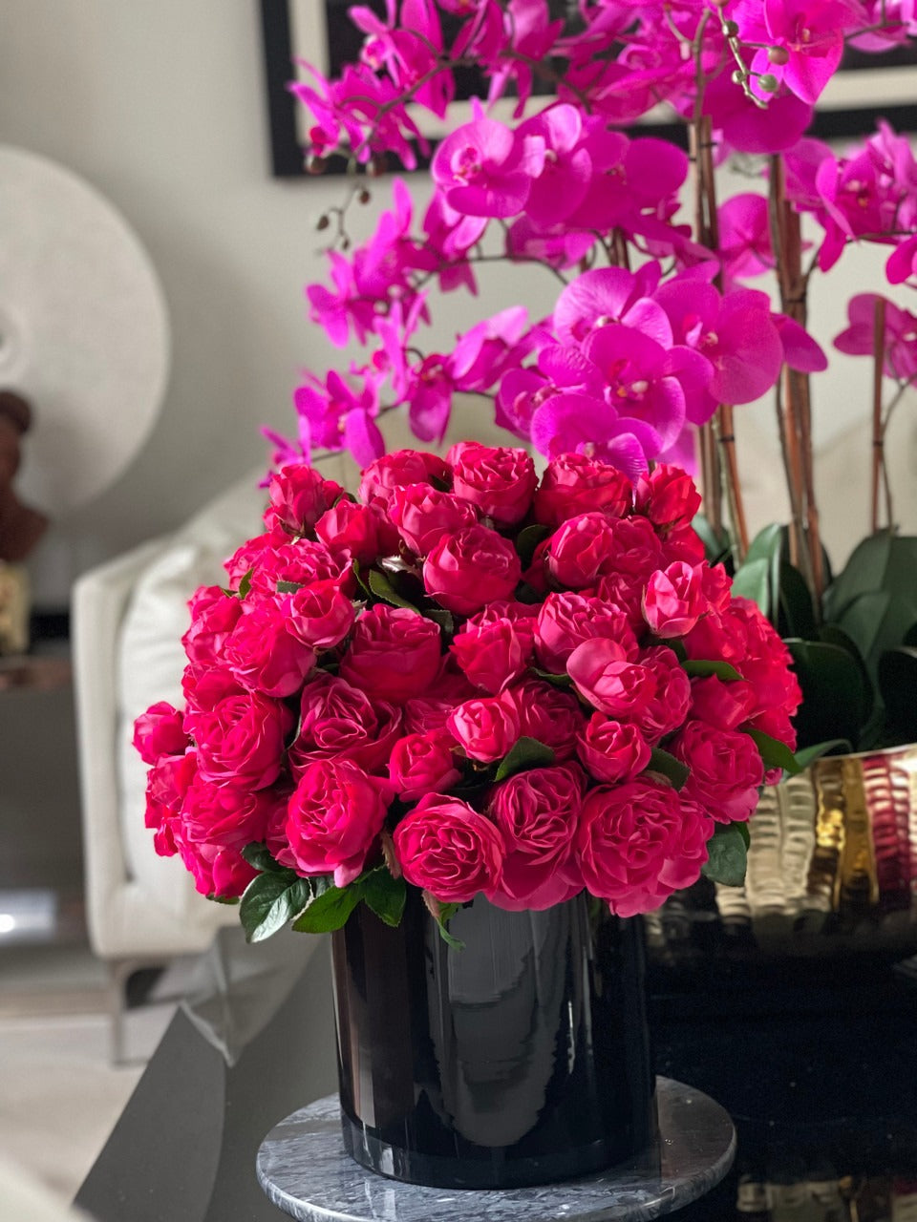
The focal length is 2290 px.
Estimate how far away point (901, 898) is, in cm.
154.8
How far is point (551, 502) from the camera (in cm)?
137.4
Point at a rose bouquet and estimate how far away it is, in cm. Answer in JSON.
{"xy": [467, 697], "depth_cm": 131.4}
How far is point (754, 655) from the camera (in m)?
1.360
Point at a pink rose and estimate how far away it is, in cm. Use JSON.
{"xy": [537, 836], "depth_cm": 125.9}
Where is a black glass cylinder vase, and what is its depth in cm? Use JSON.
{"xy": [492, 1045], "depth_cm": 133.3}
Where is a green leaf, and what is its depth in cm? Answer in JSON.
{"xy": [829, 692], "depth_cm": 161.5}
